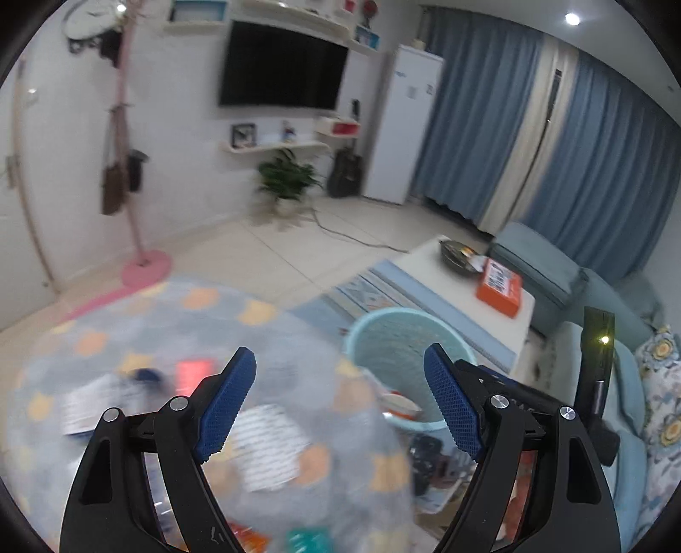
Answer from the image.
### Tell me the distance between the plant @ (290,178) and the blue sofa @ (553,276).
2.01 metres

### Tell me the distance between the small red packet @ (194,374) and the pink coat stand @ (143,263).
1.52 metres

### Tell me the distance between the point at (398,150) and the point at (317,431).
2.57 metres

### Tell me the distance between the point at (244,481) and the point at (404,94).
2.69 metres

### Tell me the distance between the point at (278,113) and the point at (233,199).
0.75 metres

